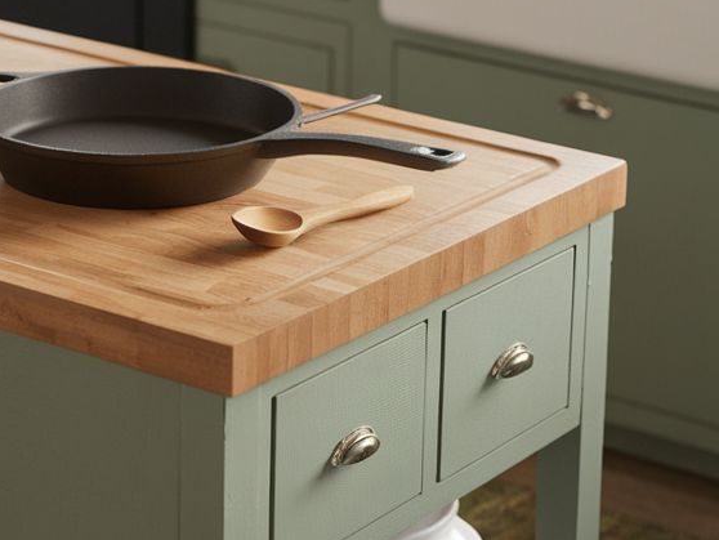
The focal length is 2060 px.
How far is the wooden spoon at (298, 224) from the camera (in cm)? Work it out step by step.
Edges: (231, 221), (413, 196)
Physical size parallel to the image plane ≈ 15.5 cm
Size in pixels = √((413 − 231)² + (221 − 196)²) = 184 px
Distance = focal length × physical size ÷ size in pixels = 2060 × 15.5 ÷ 184 = 173.5 cm
